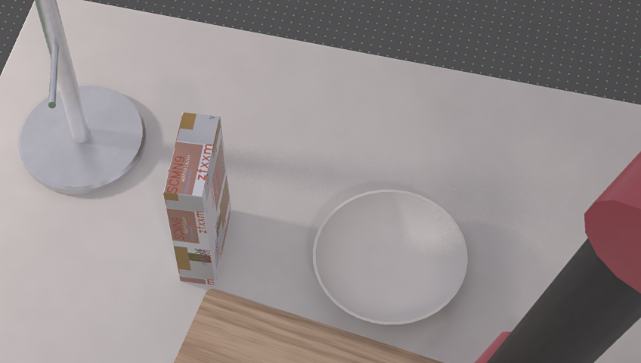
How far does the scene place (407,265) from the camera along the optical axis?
144.9cm

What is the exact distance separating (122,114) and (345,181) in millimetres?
261

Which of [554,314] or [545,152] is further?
[545,152]

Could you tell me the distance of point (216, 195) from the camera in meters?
1.38

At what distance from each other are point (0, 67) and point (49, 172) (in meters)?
1.17

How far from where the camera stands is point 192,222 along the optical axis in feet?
4.39

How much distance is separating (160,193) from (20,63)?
0.25 m

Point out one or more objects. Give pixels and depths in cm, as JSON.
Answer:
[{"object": "box", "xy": [198, 198], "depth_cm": 129.7}]

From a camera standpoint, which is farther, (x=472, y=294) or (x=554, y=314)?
(x=472, y=294)

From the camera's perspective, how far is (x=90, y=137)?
60.07 inches

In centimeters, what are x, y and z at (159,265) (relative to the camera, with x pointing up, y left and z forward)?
(-8.8, 16.9, 145.5)

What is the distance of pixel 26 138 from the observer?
60.07 inches

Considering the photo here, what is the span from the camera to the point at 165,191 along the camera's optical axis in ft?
4.26

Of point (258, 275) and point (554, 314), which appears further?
point (258, 275)

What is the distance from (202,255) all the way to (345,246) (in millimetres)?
157

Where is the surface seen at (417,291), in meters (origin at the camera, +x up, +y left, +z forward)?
(-0.113, -0.100, 1.432)

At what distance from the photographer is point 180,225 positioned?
134.6cm

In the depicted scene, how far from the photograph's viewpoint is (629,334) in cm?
140.9
